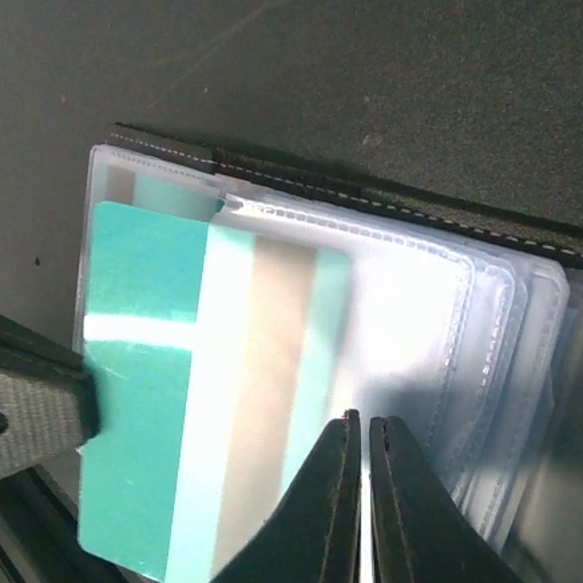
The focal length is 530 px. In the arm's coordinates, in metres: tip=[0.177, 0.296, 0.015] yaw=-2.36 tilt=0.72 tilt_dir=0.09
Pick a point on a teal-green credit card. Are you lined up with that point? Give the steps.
Teal-green credit card: pixel (213, 322)
Where the gripper would land if lowered straight down: (366, 445)
Offset right in the image: about -0.028 m
Offset up in the image: about 0.021 m
Image right, in the arm's axes = (cos(yaw), sin(yaw)) = (cos(-2.36), sin(-2.36)) = (-0.710, -0.704)
Image up, in the arm's axes = (-sin(yaw), cos(yaw)) = (0.704, -0.710)
Move = offset right * image right + offset up * image up = -0.028 * (-0.710, -0.704) + 0.021 * (0.704, -0.710) = (0.035, 0.005) m
New position = tip + move = (0.177, 0.296) + (0.035, 0.005) = (0.212, 0.301) m
Distance to move = sqrt(0.035^2 + 0.005^2) = 0.035 m
Lined up (within 0.02 m)? 0.035 >= 0.02, so no
